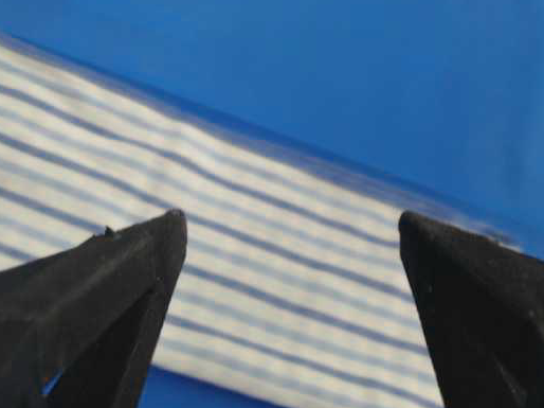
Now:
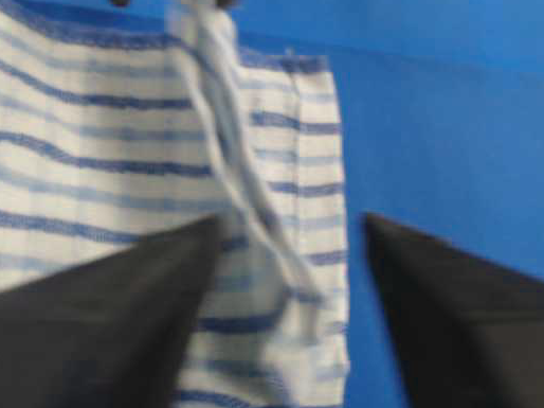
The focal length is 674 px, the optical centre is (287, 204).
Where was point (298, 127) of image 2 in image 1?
hidden
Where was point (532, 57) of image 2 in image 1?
out of view
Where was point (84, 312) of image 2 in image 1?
on the gripper
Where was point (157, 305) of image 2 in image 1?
on the gripper
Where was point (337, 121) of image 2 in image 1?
hidden
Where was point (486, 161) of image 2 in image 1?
out of view
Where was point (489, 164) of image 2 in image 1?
out of view
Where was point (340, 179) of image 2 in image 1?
hidden
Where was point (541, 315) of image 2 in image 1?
on the gripper
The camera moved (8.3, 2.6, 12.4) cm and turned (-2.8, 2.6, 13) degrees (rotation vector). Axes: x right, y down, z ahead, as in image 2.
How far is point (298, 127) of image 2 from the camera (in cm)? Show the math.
In image 1: hidden, so can't triangulate
Estimated depth ≈ 24.5 cm
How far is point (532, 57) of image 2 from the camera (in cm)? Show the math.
In image 1: out of view, so can't triangulate
Estimated depth ≈ 30.9 cm
